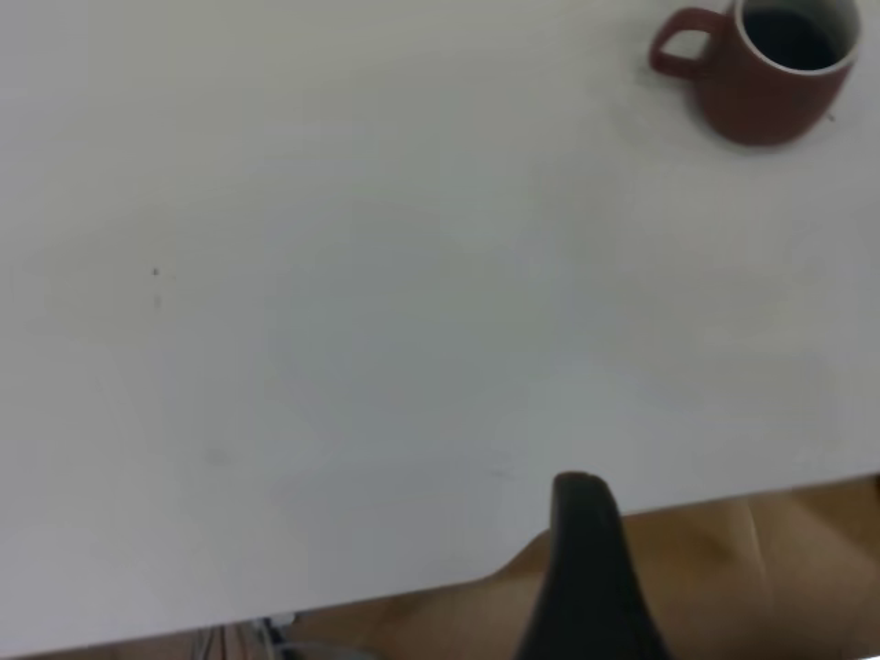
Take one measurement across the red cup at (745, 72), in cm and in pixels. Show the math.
Physical size ≈ 12.6 cm
Endpoints: (657, 72), (850, 72)
Size in pixels = 850 − 657 = 193 px
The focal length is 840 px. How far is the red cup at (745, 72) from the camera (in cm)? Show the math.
Depth = focal length × physical size / size in pixels = 840 × 12.6 / 193 = 54.8 cm
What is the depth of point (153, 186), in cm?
58.4
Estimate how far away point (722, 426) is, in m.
0.535
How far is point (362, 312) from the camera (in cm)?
55.8
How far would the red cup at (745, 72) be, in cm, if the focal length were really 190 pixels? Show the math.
Depth = focal length × physical size / size in pixels = 190 × 12.6 / 193 = 12.4 cm
